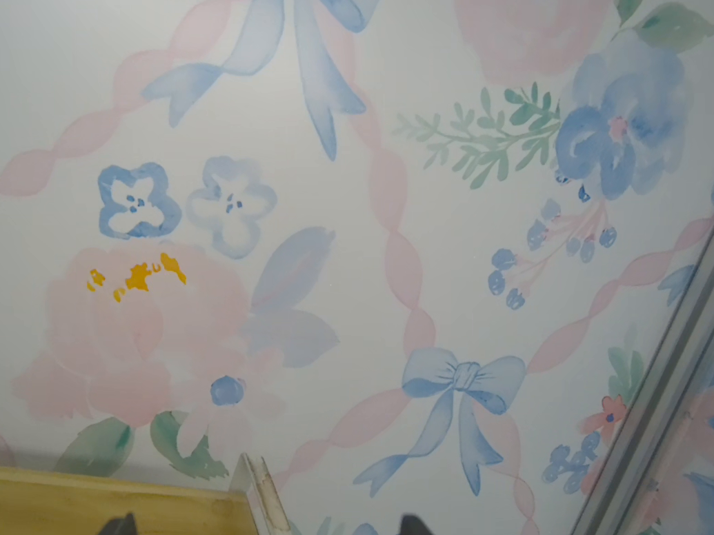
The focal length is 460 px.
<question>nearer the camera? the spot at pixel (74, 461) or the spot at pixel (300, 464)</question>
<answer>The spot at pixel (74, 461)</answer>
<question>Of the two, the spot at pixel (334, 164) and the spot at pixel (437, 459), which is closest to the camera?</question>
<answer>The spot at pixel (334, 164)</answer>
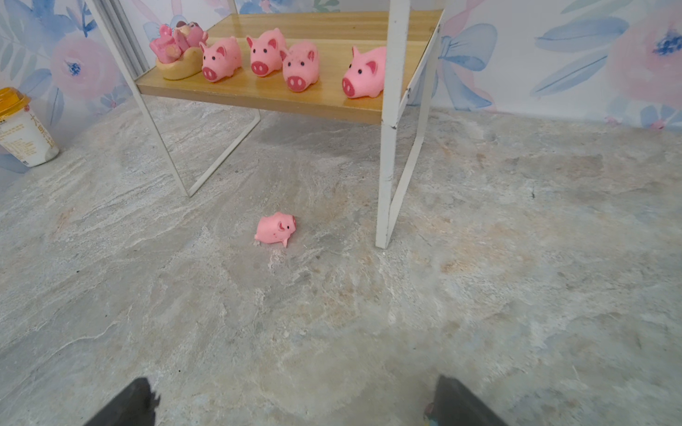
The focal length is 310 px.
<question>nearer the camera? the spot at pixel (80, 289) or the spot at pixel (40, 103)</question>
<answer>The spot at pixel (80, 289)</answer>
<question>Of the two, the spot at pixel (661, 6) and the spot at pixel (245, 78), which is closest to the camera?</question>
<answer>The spot at pixel (245, 78)</answer>
